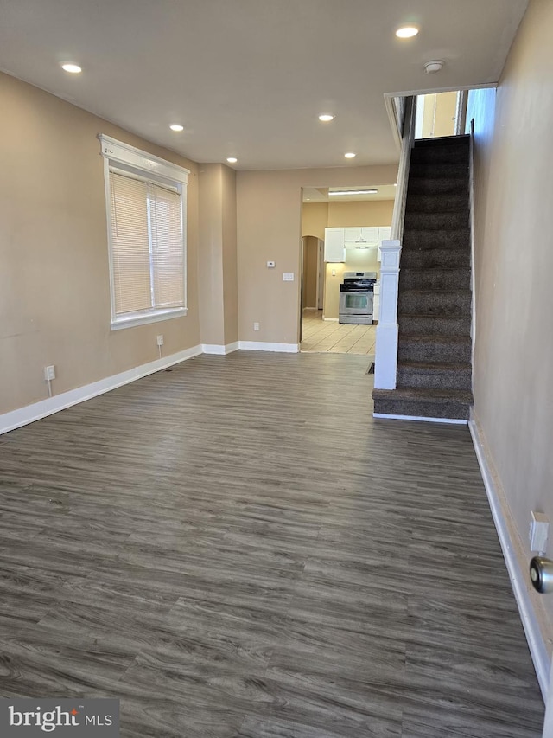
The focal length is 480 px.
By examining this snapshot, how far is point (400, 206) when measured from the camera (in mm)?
4660

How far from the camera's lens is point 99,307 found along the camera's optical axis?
489 centimetres

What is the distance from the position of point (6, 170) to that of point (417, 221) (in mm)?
4148

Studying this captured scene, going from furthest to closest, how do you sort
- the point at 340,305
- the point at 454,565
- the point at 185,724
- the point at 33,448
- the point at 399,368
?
the point at 340,305, the point at 399,368, the point at 33,448, the point at 454,565, the point at 185,724

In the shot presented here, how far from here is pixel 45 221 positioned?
4.11m

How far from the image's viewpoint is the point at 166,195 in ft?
20.1

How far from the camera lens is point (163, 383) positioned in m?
5.45

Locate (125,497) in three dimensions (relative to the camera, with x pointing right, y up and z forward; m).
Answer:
(-0.87, -0.73, 2.76)

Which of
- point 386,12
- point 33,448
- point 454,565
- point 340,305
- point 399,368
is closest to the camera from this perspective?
point 454,565

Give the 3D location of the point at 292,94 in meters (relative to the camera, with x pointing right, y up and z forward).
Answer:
(0.13, 2.29, 4.01)

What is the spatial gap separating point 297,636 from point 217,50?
346 cm

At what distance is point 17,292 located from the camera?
3857 millimetres

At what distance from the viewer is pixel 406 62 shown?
3436mm

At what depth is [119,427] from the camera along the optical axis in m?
3.96

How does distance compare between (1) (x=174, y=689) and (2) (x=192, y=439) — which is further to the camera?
(2) (x=192, y=439)

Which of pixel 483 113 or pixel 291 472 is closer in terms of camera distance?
pixel 291 472

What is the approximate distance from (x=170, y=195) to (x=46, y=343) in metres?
2.92

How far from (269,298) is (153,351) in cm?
222

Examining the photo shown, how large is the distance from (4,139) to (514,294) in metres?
3.74

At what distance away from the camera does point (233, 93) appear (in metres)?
3.99

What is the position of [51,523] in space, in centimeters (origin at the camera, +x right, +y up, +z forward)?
(-116, -79, 247)

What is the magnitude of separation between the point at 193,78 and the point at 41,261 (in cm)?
193
